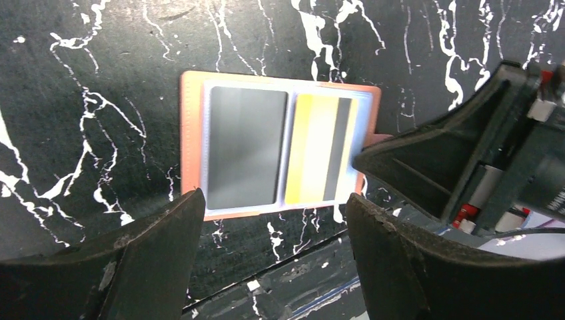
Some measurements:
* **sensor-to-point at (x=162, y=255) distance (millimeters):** 98
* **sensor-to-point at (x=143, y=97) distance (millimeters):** 174
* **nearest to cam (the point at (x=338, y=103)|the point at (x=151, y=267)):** point at (x=151, y=267)
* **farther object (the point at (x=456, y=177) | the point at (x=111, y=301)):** point at (x=456, y=177)
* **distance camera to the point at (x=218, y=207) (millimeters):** 212
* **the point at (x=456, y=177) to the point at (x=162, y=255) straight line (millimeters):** 176
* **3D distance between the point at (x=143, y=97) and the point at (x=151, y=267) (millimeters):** 118
